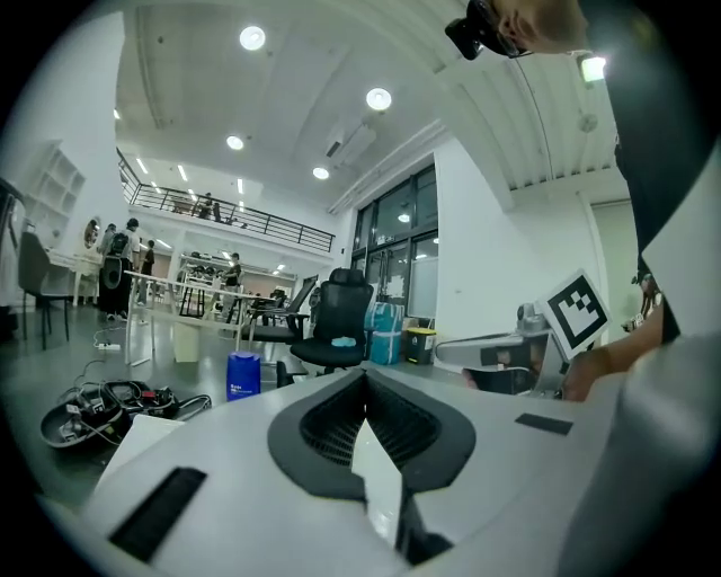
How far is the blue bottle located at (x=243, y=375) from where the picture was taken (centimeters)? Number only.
21.2
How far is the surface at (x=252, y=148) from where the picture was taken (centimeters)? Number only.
381.1
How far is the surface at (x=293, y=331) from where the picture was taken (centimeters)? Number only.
137.4
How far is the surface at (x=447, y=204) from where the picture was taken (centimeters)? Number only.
268.3
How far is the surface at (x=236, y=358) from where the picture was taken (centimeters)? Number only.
21.5
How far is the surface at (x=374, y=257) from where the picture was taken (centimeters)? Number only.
473.3
